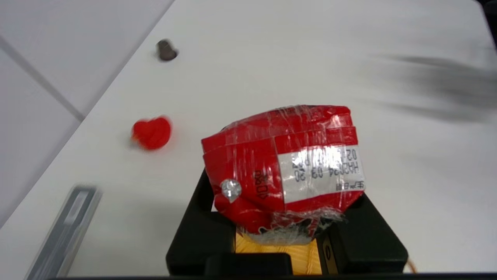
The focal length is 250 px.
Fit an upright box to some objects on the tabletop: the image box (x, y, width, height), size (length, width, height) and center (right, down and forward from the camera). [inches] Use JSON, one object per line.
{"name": "red strawberry toy", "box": [132, 116, 39, 34], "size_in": [1.9, 1.3, 1.4], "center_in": [-4.9, -0.3, 13.3]}

